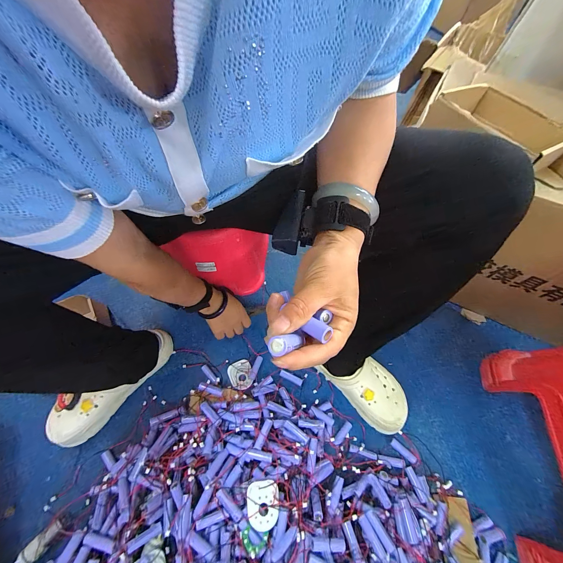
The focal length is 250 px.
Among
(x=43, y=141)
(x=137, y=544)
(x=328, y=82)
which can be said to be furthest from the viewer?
(x=137, y=544)

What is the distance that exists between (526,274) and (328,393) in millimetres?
429

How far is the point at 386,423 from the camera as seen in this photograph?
17.64 inches

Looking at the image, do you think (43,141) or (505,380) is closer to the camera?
(43,141)

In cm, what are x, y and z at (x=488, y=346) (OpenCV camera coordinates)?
(45.6, 14.3, 54.9)

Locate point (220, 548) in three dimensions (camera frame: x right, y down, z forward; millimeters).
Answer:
(-88, 387, 360)

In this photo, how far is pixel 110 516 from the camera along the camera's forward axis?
39.0 centimetres

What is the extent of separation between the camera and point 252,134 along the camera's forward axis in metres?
0.19

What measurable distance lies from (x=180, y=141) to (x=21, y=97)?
8.2cm

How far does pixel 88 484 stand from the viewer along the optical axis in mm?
434

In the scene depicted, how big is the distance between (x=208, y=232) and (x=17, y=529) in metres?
0.56

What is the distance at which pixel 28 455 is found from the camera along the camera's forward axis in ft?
1.48

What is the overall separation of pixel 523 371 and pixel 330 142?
21.24 inches

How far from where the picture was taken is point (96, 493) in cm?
42.3

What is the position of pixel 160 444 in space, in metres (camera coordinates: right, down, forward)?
(-0.215, 0.290, 0.442)

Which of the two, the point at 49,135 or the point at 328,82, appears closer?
the point at 49,135

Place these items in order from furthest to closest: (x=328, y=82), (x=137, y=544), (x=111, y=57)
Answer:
1. (x=137, y=544)
2. (x=328, y=82)
3. (x=111, y=57)

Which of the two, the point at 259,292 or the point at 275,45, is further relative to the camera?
the point at 259,292

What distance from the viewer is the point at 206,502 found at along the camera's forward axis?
39.4 centimetres

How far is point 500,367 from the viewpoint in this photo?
0.51 m

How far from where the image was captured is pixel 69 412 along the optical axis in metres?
0.44

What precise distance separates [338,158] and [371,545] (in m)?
0.53

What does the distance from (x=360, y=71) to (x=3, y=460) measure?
0.76m
